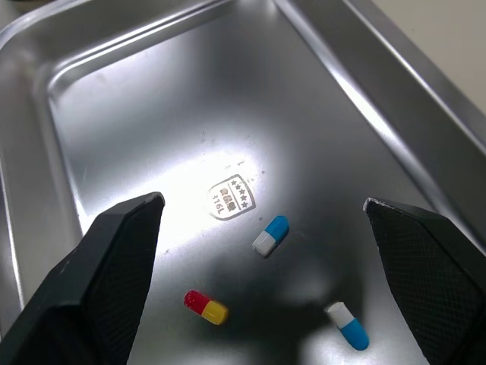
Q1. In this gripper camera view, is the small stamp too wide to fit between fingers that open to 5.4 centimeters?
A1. no

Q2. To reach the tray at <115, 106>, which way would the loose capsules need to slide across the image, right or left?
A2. left

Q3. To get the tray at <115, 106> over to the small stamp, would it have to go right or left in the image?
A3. right

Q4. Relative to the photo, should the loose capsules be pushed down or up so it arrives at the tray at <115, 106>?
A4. up

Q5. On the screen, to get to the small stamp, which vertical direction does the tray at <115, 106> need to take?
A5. down

